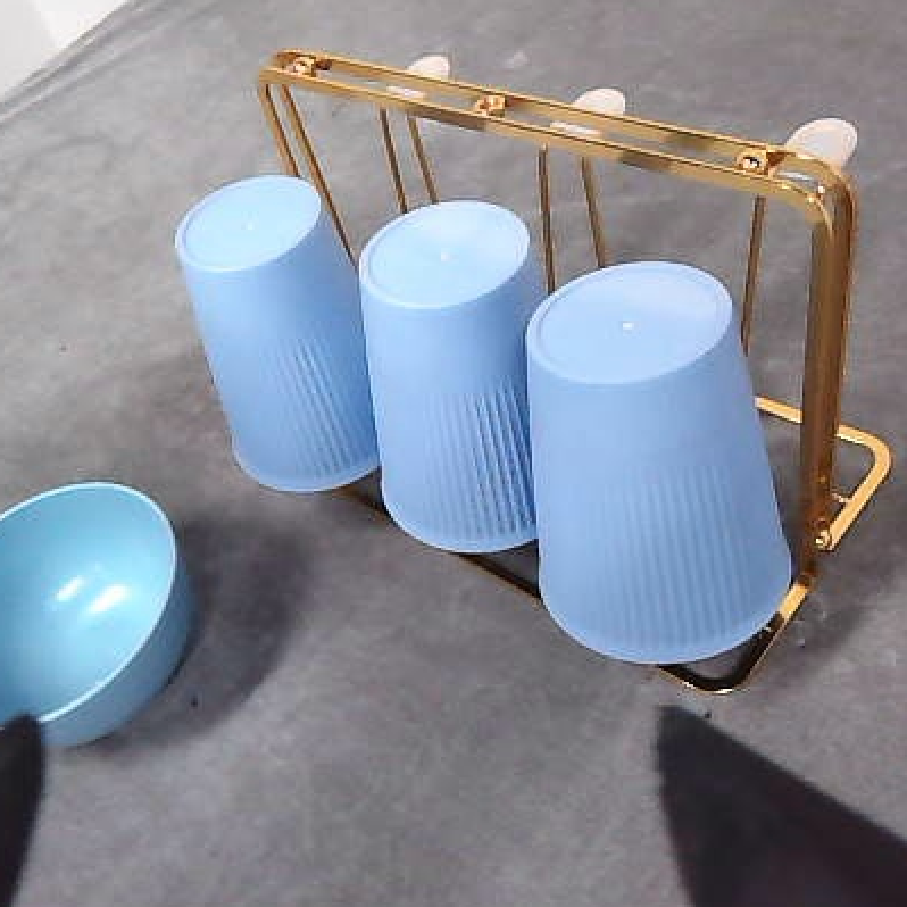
To move the periwinkle-blue ribbed cup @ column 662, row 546 toward the middle of the image, do I slide it left or right?
=> left
To keep clear of the periwinkle-blue ribbed cup, should the operator jog the gripper to the right or left, as seen in the camera image?
=> left
